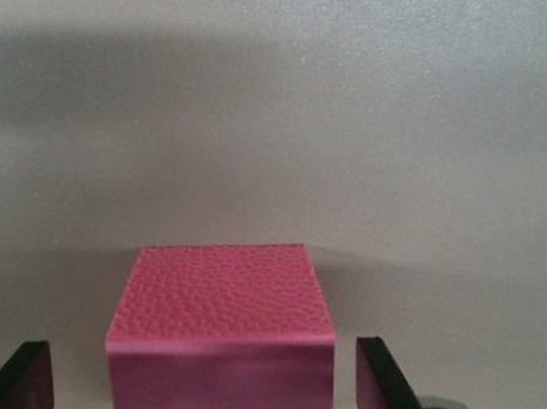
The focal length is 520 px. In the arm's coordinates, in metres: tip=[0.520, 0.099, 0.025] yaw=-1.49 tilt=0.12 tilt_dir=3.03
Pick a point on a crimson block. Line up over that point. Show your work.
Crimson block: pixel (220, 340)
Where the gripper would land: (205, 346)
Offset right in the picture ≈ 0.007 m
Offset up in the picture ≈ 0.020 m
Picture right, in the arm's axes = (cos(yaw), sin(yaw)) = (cos(-1.49), sin(-1.49)) = (0.081, -0.997)
Picture up, in the arm's axes = (-sin(yaw), cos(yaw)) = (0.997, 0.081)
Move = offset right × picture right + offset up × picture up = 0.007 × (0.081, -0.997) + 0.020 × (0.997, 0.081) = (0.021, -0.005) m
Goal = tip + move = (0.520, 0.099) + (0.021, -0.005) = (0.541, 0.094) m
Distance to move = √(0.021² + (-0.005)²) = 0.022 m
Lined up before moving (within 0.02 m)? 0.022 ≥ 0.02, so no
